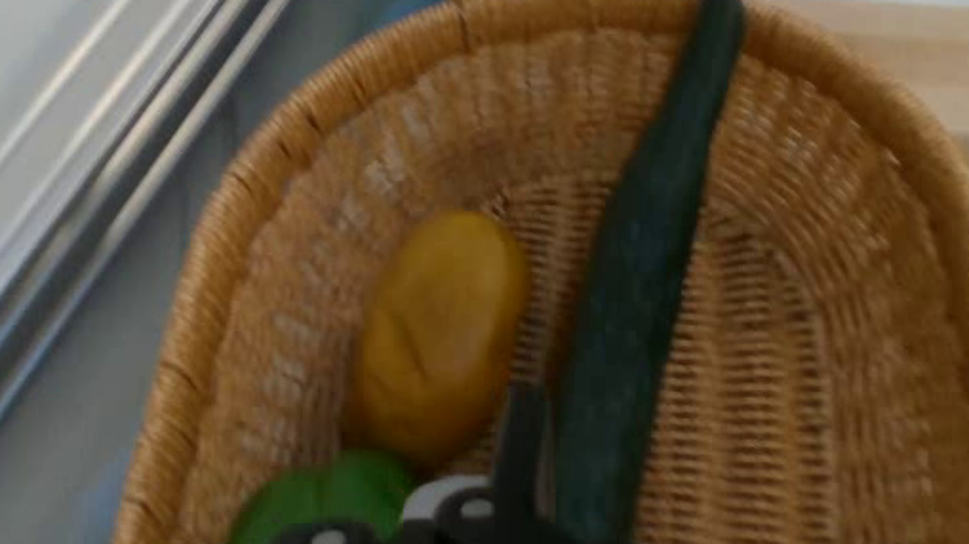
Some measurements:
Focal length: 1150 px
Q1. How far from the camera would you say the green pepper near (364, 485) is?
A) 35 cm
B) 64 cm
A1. A

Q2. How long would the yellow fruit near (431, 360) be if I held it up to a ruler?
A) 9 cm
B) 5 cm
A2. A

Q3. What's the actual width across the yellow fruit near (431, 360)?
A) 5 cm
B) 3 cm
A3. A

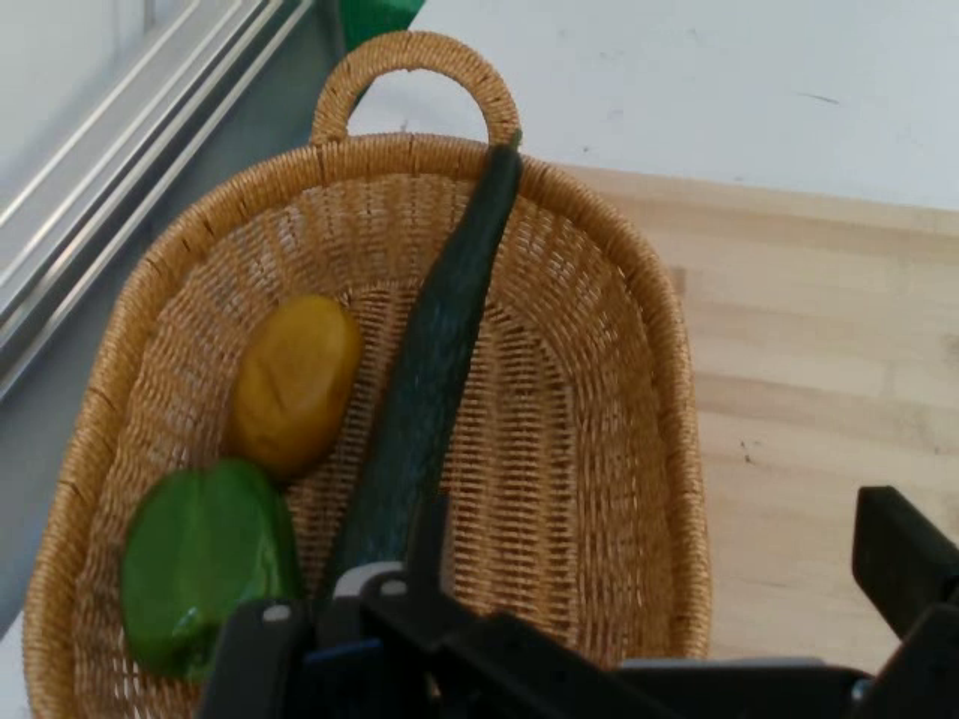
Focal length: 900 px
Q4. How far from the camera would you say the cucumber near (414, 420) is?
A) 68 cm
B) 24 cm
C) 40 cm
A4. C

